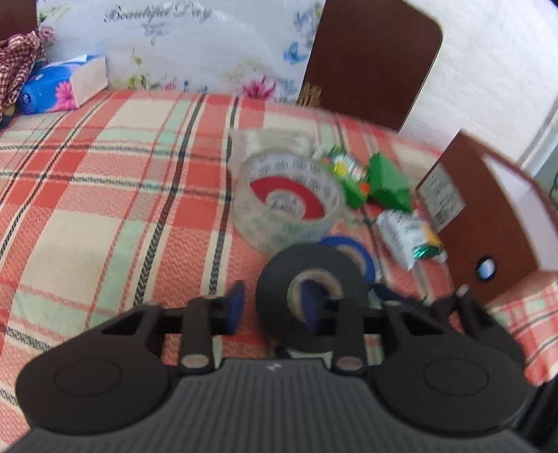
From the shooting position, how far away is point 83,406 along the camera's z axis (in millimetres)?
35

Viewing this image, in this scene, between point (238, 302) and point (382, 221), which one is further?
point (382, 221)

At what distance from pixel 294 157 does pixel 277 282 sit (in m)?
0.118

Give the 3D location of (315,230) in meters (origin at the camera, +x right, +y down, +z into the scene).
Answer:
(0.026, 0.003, 0.188)

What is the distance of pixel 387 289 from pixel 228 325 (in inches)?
5.34

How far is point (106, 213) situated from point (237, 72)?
0.935 ft

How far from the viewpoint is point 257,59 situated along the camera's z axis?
32.9 centimetres

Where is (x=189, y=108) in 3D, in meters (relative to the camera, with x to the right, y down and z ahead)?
(-0.116, -0.154, 0.303)

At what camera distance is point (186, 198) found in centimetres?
21.7

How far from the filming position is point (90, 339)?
58 millimetres

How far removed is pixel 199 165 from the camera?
0.245 metres

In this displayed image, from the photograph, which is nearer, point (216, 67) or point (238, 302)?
point (238, 302)

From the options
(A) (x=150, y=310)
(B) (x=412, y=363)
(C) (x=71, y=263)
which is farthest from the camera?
(C) (x=71, y=263)

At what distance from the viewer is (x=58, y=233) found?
0.521ft

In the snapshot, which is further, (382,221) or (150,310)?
(382,221)

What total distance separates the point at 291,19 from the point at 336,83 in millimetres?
127

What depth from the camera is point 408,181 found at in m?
0.295

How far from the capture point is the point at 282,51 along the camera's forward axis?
1.057 ft

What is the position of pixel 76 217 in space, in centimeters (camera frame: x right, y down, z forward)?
(-17.1, -0.7, 17.3)

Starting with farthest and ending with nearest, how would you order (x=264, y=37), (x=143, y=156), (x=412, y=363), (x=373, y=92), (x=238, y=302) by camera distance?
1. (x=373, y=92)
2. (x=264, y=37)
3. (x=143, y=156)
4. (x=238, y=302)
5. (x=412, y=363)

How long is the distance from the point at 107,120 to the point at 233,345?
298mm

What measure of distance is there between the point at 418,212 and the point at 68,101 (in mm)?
493

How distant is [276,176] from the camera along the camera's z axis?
0.785 feet
